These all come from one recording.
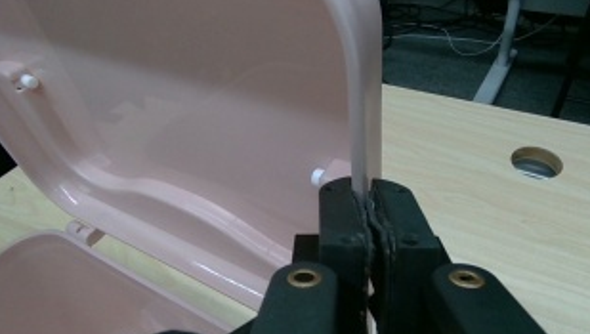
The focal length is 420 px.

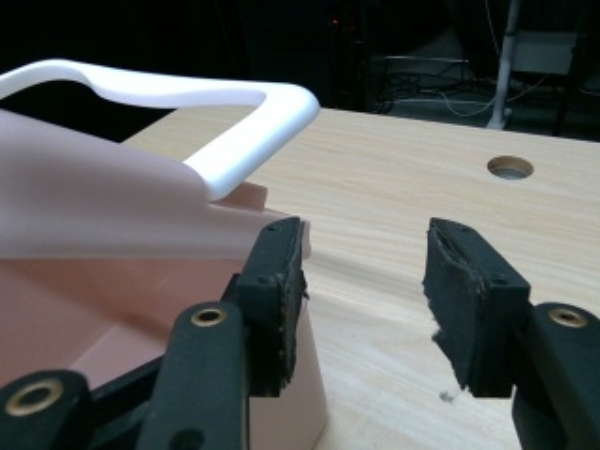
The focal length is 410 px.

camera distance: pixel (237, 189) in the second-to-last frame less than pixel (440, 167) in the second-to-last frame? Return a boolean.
true
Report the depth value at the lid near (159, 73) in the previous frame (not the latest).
18.3 cm
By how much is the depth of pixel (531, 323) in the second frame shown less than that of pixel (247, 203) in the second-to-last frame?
12.6 cm
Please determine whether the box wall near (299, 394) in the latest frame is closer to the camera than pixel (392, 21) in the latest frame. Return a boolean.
true
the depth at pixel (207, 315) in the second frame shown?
7.0 cm
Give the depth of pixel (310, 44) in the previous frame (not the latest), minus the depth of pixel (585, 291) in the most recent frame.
-19.0 cm
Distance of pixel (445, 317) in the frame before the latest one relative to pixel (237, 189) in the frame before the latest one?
14.0 cm
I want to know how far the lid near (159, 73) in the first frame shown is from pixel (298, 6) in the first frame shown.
9.4 cm
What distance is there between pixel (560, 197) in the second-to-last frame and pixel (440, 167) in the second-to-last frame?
11.6 cm
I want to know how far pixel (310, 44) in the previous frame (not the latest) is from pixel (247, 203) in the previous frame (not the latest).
9.5 cm
